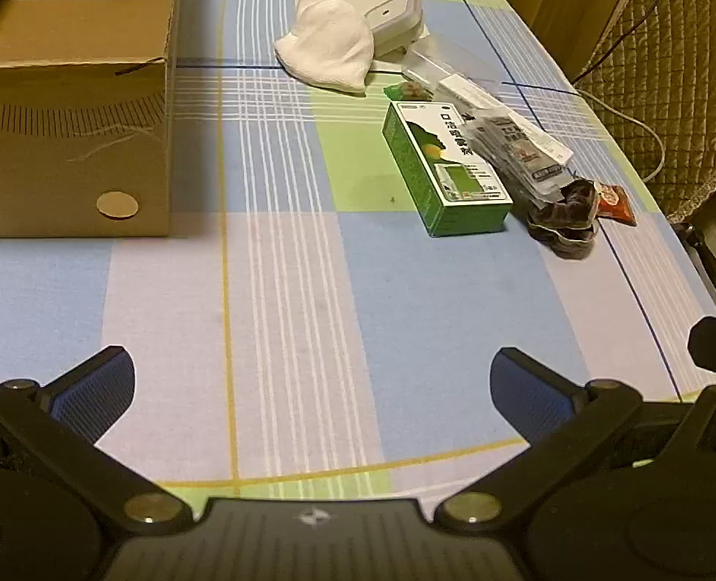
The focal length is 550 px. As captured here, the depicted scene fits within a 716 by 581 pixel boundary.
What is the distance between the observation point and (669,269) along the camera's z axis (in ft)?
1.345

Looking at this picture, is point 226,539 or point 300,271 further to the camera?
point 300,271

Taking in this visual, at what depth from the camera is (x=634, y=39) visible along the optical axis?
0.866 meters

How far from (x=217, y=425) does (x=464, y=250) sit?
0.203m

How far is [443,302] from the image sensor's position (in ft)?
1.125

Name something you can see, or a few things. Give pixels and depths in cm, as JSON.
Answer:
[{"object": "orange packet", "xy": [617, 201], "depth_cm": 42.3}, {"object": "white cloth", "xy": [328, 47], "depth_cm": 43.9}, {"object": "green carton", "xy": [445, 171], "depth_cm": 36.8}]

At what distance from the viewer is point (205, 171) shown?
36.1 cm

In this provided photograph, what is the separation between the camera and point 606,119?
0.947 m

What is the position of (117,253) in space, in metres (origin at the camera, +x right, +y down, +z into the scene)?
(-0.145, -0.020, 0.306)

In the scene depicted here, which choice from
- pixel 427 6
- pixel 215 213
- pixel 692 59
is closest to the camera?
pixel 215 213

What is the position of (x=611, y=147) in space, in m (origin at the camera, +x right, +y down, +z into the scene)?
(0.260, -0.136, 0.496)

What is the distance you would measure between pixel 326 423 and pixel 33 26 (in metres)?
0.454

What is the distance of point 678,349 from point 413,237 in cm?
22.3

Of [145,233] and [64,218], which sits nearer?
[64,218]

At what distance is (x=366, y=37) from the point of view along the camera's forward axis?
1.452ft

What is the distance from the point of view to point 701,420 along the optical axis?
74mm

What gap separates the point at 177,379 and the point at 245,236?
0.348ft

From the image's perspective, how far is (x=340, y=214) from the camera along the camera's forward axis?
0.367 m
